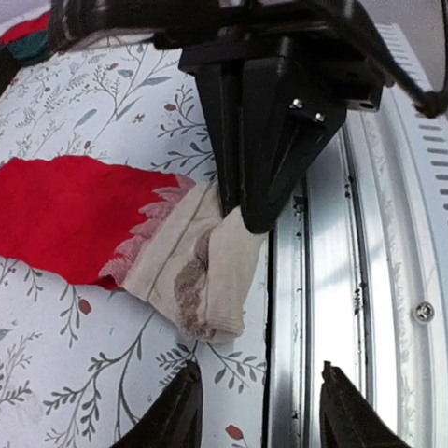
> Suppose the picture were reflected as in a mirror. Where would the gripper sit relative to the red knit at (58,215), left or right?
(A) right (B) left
(B) left
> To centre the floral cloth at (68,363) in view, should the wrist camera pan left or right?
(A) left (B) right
(A) left
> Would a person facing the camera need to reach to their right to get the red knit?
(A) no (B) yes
(B) yes
